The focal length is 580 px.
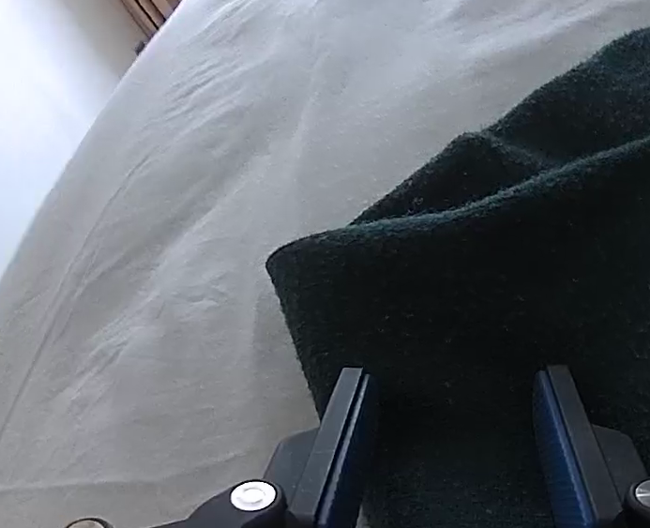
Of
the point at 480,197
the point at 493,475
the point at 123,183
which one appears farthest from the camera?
the point at 123,183

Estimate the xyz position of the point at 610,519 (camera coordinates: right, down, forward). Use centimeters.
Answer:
(4.0, 3.9, 7.2)

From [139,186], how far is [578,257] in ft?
1.06

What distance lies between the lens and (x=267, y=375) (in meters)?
0.20

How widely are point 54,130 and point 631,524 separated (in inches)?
70.21

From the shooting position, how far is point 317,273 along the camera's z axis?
16.1 centimetres

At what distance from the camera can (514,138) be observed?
0.597ft

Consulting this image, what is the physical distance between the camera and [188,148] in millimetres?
384

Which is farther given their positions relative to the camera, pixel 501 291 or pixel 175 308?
pixel 175 308

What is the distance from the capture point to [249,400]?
0.20 m

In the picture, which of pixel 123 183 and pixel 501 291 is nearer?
pixel 501 291

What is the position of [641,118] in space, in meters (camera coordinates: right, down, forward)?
(0.099, -0.047, 0.159)

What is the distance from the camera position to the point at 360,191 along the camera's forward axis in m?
0.24

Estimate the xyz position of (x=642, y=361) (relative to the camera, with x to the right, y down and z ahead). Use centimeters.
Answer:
(7.4, 2.4, 12.0)

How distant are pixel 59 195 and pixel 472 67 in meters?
0.41

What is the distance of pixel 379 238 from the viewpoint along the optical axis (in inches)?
6.22

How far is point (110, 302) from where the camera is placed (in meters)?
0.31

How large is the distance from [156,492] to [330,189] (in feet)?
0.47

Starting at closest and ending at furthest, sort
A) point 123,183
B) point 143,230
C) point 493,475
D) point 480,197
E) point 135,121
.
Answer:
point 493,475
point 480,197
point 143,230
point 123,183
point 135,121

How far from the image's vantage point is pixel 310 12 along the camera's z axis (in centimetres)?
44.7

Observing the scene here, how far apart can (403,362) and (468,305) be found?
0.88 inches

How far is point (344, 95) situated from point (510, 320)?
0.20 metres

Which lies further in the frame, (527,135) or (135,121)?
(135,121)
